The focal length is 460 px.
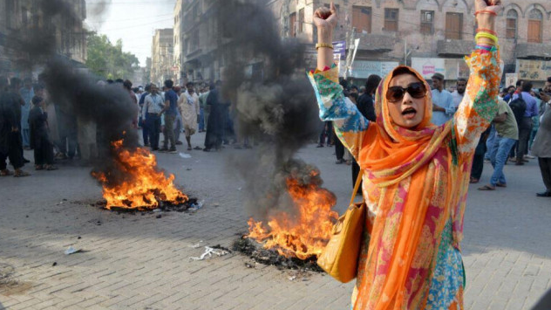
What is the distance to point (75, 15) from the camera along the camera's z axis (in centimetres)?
846

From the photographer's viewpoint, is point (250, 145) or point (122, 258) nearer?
point (122, 258)

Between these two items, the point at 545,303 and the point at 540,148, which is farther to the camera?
the point at 540,148

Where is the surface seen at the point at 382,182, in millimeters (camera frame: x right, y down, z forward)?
(499, 126, 2145)

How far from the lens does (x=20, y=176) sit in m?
10.0

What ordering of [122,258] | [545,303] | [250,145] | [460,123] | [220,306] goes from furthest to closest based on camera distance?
[250,145] > [122,258] > [220,306] > [460,123] > [545,303]

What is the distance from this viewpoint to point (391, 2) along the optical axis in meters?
30.0

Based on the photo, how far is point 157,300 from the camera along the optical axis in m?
3.92

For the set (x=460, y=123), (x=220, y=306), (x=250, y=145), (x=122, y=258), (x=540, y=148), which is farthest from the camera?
(x=540, y=148)

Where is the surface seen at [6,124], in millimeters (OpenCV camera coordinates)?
(-5750, -653, 9775)

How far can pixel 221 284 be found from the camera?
4283mm

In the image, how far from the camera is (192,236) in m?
5.79

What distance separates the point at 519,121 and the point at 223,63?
8.22 metres

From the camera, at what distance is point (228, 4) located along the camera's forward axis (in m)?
6.52

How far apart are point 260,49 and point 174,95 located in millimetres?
8125

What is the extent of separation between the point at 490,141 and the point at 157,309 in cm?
1063

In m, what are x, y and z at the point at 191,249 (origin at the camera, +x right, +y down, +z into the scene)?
(-0.97, 1.09, 5.29)

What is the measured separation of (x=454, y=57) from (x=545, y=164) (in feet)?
81.5

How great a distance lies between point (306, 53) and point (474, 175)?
16.2 ft

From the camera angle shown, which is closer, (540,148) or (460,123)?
(460,123)

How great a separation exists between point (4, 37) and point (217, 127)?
636 cm

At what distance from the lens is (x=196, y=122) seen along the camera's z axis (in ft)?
51.4

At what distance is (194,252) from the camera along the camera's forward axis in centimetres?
517
